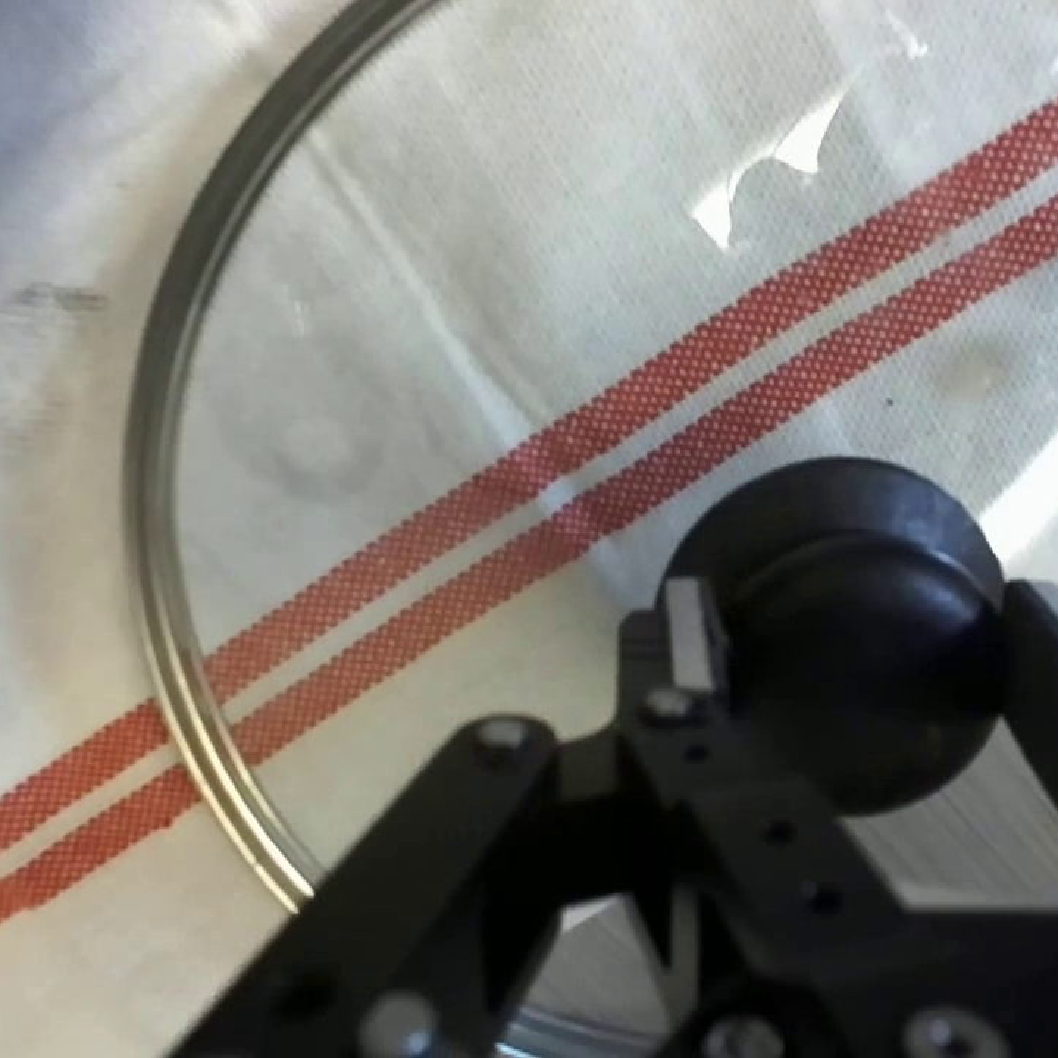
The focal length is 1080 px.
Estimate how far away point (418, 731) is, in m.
0.22
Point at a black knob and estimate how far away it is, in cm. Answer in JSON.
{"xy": [864, 676], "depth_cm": 16.7}
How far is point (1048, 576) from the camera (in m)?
0.22
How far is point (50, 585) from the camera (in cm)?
21.3
